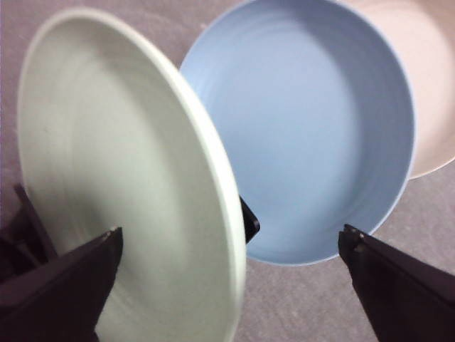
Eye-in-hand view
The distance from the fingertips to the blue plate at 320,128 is 14 centimeters.
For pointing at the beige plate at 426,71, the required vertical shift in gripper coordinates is up.
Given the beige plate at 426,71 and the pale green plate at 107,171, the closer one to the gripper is the pale green plate.
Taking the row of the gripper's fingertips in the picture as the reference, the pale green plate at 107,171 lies above it.
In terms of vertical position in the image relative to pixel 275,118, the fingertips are further down.
